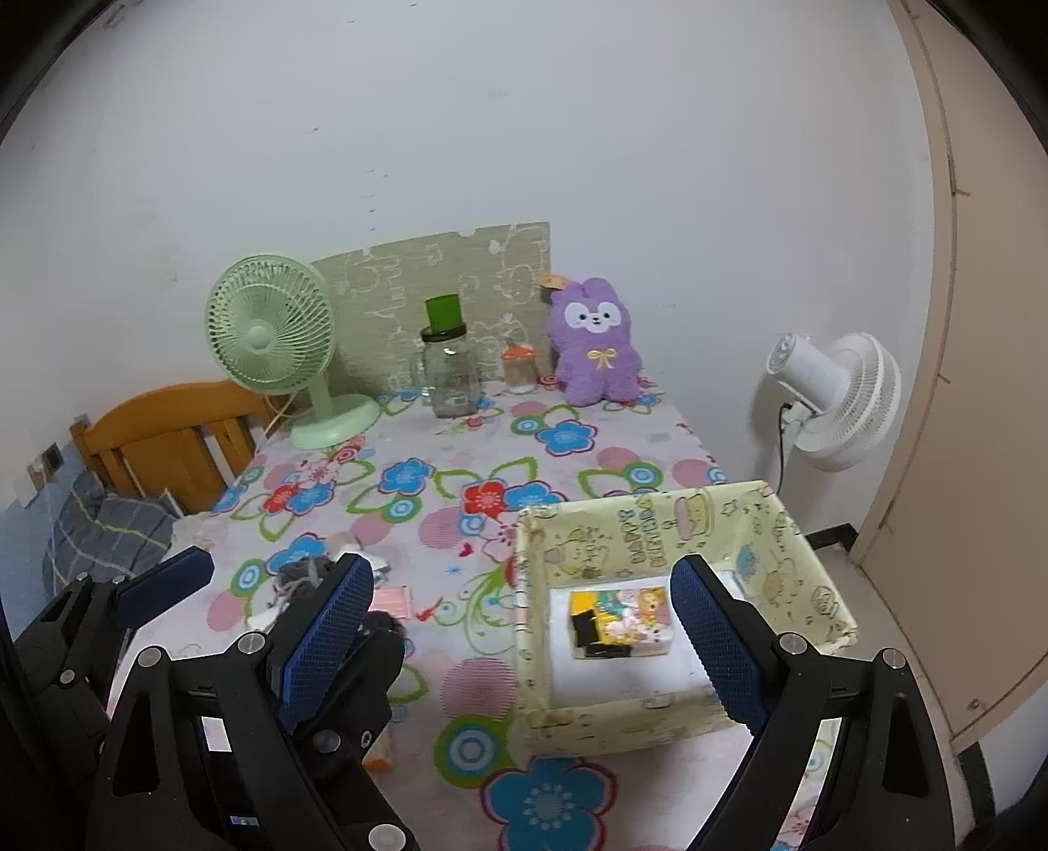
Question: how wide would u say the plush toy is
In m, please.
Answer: 0.126 meters

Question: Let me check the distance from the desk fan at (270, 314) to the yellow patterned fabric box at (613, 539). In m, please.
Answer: 0.497 meters

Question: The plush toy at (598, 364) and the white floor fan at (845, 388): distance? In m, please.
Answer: 0.482 meters

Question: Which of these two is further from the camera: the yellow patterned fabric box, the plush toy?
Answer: the plush toy

